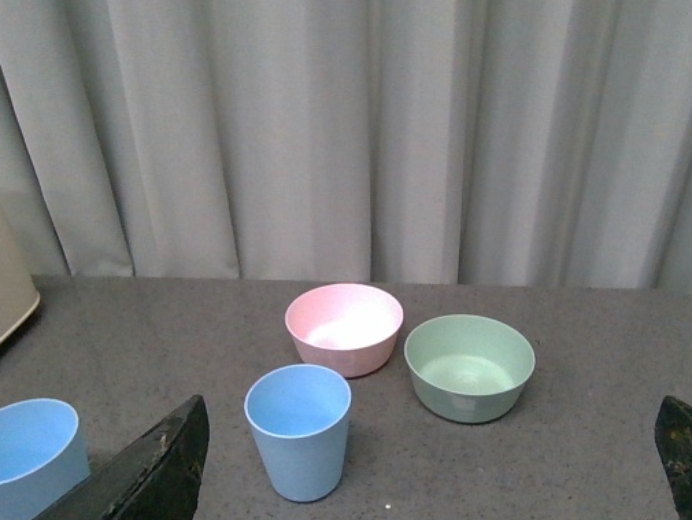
1. Depth reading at the spot at (198, 360)?
(A) 30.6 cm
(B) 57.2 cm
(B) 57.2 cm
2. Need the farther of the spot at (589, 280) and the spot at (250, 416) from the camera.
(A) the spot at (589, 280)
(B) the spot at (250, 416)
(A) the spot at (589, 280)
3. What's the camera depth reading for the spot at (82, 162)?
(A) 10.2 cm
(B) 18.9 cm
(C) 64.8 cm
(D) 35.0 cm
(C) 64.8 cm
4. Straight-line distance, the spot at (198, 360) to the spot at (21, 174)?
(A) 19.9 cm
(B) 12.2 cm
(C) 52.8 cm
(D) 32.4 cm
(D) 32.4 cm
5. What's the depth to the spot at (84, 124)?
(A) 30.7 cm
(B) 63.3 cm
(B) 63.3 cm
